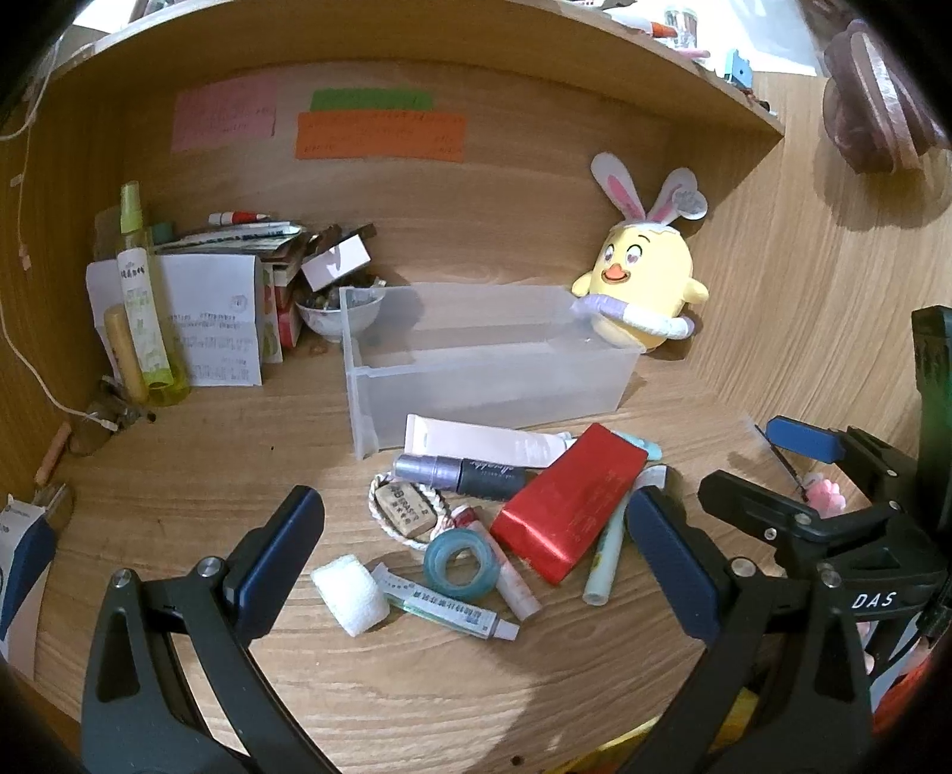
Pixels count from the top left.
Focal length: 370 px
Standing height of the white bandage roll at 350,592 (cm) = 3.7
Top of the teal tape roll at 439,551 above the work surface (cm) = 2.6
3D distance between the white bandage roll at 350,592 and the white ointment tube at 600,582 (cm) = 13.4
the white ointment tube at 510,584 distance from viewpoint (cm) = 17.7
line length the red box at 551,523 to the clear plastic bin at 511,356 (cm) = 11.9
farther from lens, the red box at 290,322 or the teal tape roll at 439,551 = red box
